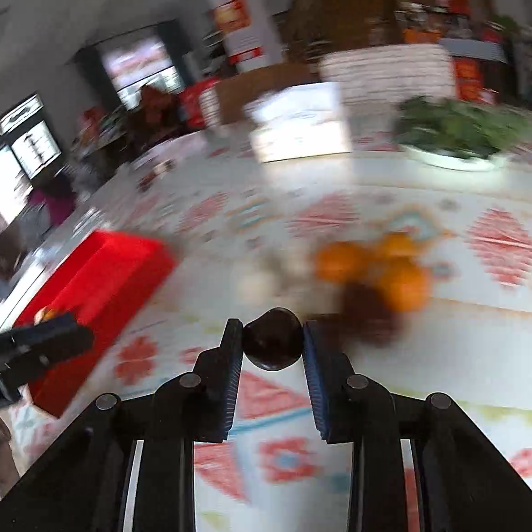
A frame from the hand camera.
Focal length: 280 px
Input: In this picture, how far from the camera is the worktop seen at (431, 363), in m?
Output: 0.140 m
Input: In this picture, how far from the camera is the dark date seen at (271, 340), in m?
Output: 0.112 m
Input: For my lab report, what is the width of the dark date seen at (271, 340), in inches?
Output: 1.1 in
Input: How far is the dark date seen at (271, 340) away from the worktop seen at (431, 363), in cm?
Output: 10.7 cm
